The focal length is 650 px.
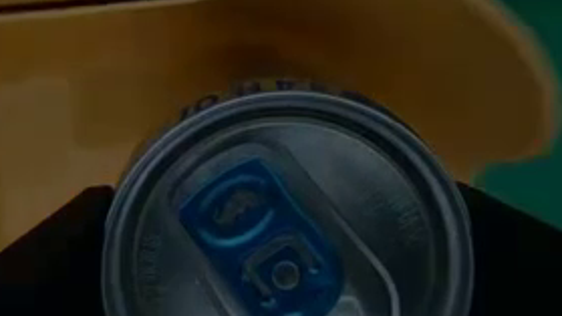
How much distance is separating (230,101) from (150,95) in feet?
0.453

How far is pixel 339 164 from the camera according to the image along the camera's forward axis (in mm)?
90

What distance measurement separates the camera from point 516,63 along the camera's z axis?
0.485 feet

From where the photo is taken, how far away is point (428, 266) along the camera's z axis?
9.2cm

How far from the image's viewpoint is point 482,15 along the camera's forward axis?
13.9 centimetres

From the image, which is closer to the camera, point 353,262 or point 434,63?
point 353,262

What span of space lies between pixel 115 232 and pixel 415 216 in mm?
40

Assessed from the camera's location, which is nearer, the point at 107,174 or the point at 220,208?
the point at 220,208

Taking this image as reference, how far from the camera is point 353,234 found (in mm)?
90

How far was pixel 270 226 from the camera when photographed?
87 millimetres

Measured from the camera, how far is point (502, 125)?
6.47 inches

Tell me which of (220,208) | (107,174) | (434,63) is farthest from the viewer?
(107,174)

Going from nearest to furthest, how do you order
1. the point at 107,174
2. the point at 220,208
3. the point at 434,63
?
the point at 220,208, the point at 434,63, the point at 107,174

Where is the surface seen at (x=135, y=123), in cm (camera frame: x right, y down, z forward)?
(-5.0, -1.2, 22.0)

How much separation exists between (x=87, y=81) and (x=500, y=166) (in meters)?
0.156

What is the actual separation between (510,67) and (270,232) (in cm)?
8.6

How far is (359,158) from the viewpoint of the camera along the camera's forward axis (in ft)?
0.294

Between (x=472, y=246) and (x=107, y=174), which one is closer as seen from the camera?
(x=472, y=246)

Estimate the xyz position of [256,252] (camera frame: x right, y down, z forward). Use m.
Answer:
(-0.003, 0.012, 0.088)

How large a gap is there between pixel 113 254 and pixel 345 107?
0.119 ft

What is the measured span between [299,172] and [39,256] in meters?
0.035

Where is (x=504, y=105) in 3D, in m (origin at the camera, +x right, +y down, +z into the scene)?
(0.052, -0.013, 0.160)

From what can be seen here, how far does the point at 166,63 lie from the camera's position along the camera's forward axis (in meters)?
0.213
